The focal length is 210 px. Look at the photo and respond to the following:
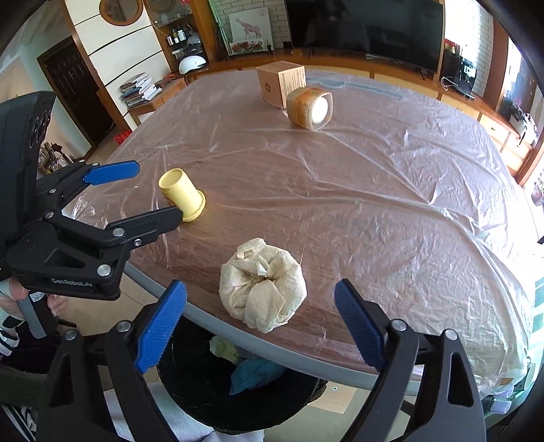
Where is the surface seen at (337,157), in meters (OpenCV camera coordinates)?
(0.076, -0.073, 0.192)

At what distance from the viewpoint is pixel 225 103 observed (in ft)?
0.969

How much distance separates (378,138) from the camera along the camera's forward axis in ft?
0.653

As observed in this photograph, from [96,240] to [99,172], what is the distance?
106mm

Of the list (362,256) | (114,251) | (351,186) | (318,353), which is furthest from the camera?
(351,186)

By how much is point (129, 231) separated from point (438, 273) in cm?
21.9

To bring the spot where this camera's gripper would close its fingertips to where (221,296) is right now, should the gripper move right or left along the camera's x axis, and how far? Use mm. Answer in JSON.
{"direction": "left", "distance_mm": 27}

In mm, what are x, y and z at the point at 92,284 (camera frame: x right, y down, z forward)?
(-85, 28, 76)

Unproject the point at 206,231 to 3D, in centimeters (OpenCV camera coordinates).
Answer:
(-4.9, 0.2, 17.6)

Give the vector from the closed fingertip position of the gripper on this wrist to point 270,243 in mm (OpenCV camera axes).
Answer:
(5, -25, 30)

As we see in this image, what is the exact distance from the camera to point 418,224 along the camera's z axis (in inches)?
5.62

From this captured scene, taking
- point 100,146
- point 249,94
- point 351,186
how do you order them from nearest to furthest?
point 351,186 → point 249,94 → point 100,146

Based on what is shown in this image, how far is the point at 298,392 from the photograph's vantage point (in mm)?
209

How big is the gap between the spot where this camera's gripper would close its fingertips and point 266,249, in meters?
0.024

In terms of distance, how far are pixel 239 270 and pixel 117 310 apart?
4.433ft

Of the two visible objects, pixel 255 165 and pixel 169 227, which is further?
pixel 255 165

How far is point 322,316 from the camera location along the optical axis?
127mm

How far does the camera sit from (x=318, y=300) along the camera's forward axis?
133 millimetres

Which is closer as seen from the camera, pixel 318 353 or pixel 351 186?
pixel 318 353

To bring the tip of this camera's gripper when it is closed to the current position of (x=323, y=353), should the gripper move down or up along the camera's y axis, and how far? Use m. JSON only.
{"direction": "down", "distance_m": 0.044}

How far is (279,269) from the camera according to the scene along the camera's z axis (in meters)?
0.124

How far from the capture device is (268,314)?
110mm

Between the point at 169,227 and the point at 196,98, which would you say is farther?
the point at 196,98

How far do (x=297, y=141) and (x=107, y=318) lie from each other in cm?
147.0

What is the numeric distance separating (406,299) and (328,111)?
0.214 metres

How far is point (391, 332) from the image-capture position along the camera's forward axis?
62 mm

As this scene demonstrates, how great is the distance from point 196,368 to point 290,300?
290mm
